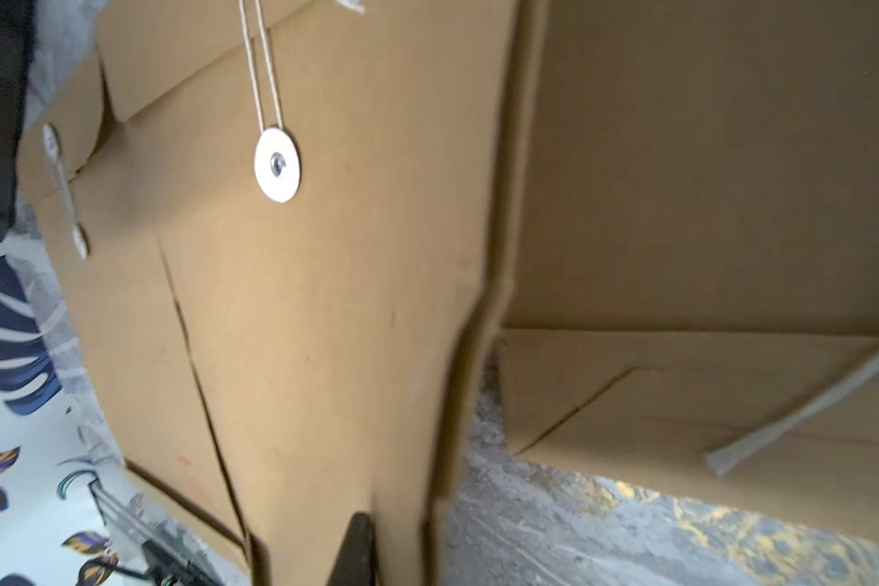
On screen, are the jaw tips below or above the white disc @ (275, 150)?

below

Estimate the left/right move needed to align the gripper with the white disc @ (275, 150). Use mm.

left by 40 mm

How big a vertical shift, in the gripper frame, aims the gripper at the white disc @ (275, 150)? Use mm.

up by 78 mm

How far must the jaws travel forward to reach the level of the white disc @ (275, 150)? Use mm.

~81 mm

